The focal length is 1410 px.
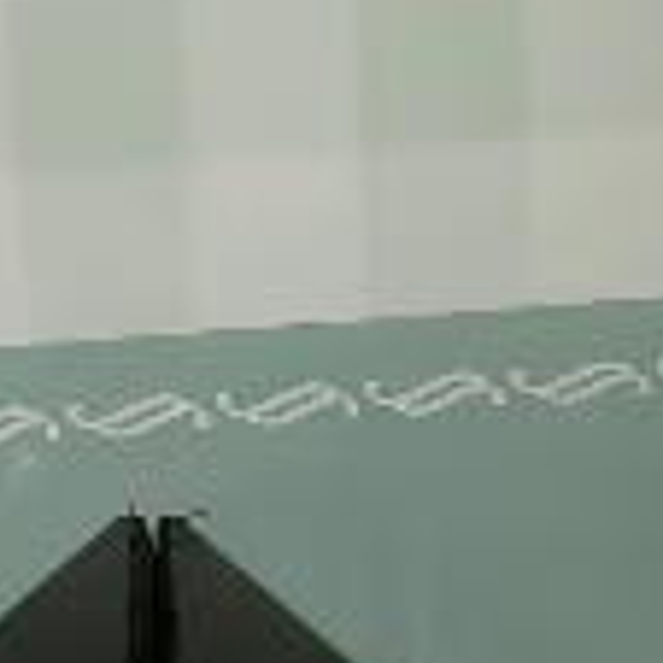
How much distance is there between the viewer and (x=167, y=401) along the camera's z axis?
32.1 centimetres

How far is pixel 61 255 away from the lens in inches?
12.31

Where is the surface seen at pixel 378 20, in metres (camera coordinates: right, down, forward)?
(0.010, -0.069, 0.317)

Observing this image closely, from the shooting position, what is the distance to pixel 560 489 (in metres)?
0.339

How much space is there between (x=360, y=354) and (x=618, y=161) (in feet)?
0.241

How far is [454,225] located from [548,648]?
10.3 cm

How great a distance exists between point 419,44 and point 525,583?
128 millimetres

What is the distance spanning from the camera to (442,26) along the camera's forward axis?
32.0 cm

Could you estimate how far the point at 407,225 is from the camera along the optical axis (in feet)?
1.069

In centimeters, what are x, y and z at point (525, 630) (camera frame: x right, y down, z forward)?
(4.6, 7.1, 34.1)

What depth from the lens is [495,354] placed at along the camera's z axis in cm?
33.3

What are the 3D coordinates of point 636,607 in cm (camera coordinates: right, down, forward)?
(7.2, 6.6, 34.5)

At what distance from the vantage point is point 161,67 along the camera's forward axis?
0.310 m

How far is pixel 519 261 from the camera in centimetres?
33.1

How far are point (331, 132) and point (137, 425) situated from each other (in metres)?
0.080

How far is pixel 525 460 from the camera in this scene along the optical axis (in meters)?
0.337

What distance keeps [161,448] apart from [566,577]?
101mm

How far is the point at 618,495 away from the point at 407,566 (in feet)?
0.172
